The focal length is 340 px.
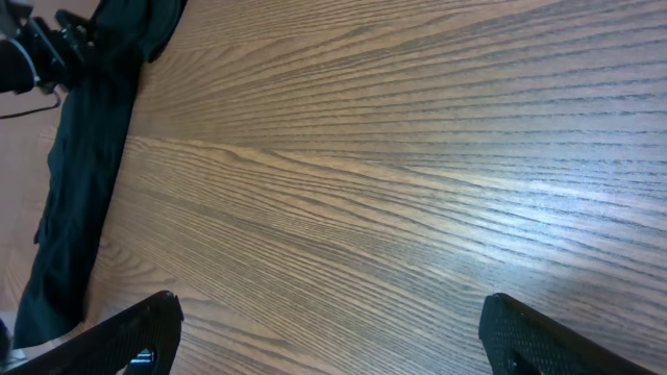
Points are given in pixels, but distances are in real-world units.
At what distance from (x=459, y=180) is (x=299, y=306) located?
0.167 metres

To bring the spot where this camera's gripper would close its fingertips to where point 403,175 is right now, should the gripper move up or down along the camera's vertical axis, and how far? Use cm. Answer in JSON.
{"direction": "up", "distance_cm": 4.3}

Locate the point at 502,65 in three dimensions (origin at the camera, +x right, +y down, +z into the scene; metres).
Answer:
(0.117, -0.082, 0.227)

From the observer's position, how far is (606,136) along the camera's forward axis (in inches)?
7.45

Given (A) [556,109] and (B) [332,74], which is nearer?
(A) [556,109]

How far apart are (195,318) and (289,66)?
0.938 ft

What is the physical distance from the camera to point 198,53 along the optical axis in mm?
443

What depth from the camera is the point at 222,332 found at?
0.337 meters

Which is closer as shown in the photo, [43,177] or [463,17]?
[463,17]

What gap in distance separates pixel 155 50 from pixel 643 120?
0.560 m

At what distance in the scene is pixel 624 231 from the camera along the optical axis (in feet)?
0.586

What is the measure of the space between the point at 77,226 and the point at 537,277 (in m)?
0.579

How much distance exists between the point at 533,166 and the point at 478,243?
0.191 ft

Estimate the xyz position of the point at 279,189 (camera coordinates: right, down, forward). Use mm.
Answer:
(-48, 3, 323)

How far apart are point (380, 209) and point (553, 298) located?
0.122 metres

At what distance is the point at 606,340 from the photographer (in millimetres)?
176

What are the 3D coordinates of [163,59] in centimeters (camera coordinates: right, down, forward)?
(-24.7, -18.6, 49.5)

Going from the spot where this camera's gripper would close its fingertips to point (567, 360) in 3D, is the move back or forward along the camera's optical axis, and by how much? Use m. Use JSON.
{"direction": "back", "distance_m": 0.033}

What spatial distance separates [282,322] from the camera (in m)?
0.297

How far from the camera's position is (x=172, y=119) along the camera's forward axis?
1.490 ft

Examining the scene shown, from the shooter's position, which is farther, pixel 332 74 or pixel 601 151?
pixel 332 74

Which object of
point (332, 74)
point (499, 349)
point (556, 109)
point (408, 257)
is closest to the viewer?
point (499, 349)

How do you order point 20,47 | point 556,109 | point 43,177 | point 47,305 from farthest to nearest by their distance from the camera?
point 43,177, point 47,305, point 20,47, point 556,109

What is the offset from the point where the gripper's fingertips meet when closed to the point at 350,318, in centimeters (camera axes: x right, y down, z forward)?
(1.6, 6.8, 16.6)

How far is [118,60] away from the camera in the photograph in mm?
509

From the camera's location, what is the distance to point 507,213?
21.2cm

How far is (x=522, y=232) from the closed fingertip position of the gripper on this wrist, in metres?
0.162
